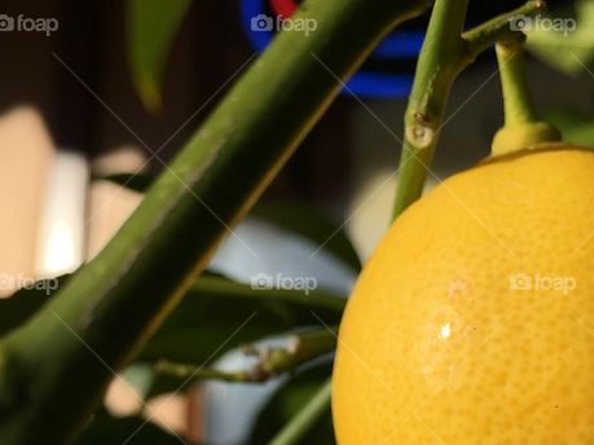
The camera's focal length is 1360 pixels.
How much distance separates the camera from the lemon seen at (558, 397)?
18.8 cm
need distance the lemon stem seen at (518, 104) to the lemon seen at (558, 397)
5.8 cm
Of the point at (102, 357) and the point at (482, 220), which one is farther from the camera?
The point at (482, 220)
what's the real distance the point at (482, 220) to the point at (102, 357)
7.9 cm
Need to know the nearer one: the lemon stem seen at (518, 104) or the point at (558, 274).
The point at (558, 274)
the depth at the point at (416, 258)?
19.7 cm
